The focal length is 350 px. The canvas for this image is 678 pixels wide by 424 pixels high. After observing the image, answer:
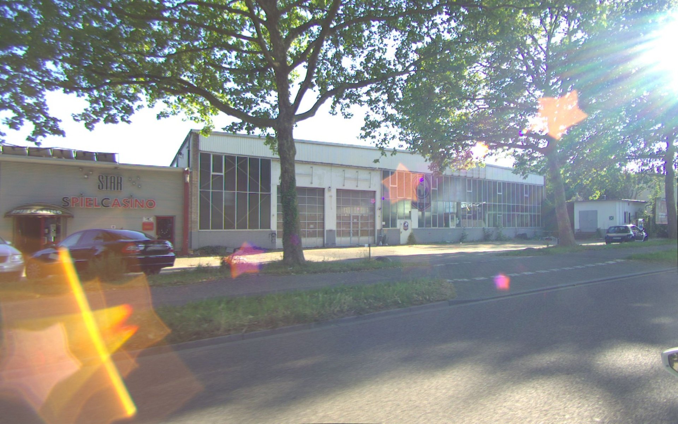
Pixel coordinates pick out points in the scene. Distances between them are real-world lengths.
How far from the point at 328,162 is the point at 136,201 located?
13.6 m

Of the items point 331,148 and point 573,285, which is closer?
point 573,285

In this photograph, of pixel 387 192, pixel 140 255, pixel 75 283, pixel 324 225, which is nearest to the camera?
pixel 75 283

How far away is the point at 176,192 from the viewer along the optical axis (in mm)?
21888

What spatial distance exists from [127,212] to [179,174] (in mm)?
3629

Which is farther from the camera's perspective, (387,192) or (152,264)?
(387,192)

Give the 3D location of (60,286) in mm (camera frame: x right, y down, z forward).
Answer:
(-6101, 1492, 7552)

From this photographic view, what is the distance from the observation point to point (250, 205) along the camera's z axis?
24478 millimetres

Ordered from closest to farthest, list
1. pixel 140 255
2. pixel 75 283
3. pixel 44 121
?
pixel 75 283, pixel 140 255, pixel 44 121

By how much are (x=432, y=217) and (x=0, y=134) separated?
30330 millimetres

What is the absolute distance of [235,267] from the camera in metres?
10.1

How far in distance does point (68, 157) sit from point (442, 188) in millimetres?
29465

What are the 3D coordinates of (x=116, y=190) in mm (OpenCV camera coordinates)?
(-13110, -1314, 20245)

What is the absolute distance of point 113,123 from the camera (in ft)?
36.6

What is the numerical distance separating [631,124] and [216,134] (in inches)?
1048

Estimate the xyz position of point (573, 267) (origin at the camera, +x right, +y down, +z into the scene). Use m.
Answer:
(7.57, 1.66, 11.34)

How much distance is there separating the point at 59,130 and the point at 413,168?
1042 inches

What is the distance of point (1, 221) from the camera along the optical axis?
17.7 m

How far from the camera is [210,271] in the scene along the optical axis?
9.20m

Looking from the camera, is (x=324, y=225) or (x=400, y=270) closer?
(x=400, y=270)

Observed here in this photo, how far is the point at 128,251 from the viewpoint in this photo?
30.5ft

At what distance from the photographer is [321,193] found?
90.4ft

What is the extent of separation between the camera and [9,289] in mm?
6942
